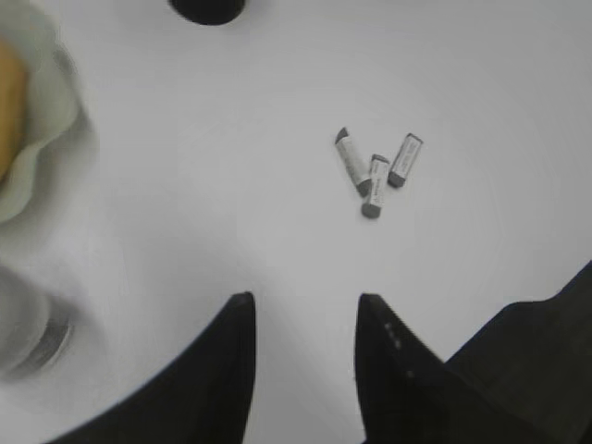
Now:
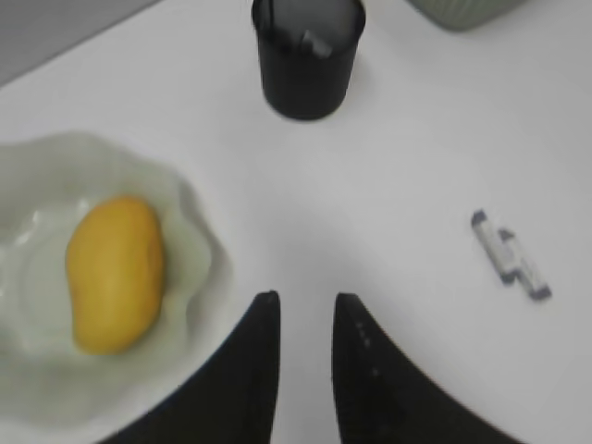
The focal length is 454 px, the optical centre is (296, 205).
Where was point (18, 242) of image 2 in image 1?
out of view
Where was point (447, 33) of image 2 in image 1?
out of view
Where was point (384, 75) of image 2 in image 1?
out of view
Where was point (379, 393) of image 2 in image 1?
on the gripper
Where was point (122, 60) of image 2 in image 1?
out of view
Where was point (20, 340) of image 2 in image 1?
out of view
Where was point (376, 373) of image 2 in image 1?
on the gripper
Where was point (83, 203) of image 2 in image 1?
out of view
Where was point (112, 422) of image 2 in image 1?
out of view
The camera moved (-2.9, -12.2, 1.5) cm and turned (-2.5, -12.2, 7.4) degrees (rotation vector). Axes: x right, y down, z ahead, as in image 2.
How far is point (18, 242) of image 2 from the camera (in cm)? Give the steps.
Same point in image 1: out of view, so can't triangulate
Estimated depth ≈ 36.9 cm
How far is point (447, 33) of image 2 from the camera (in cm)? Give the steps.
Same point in image 1: out of view, so can't triangulate
Estimated depth ≈ 44.9 cm
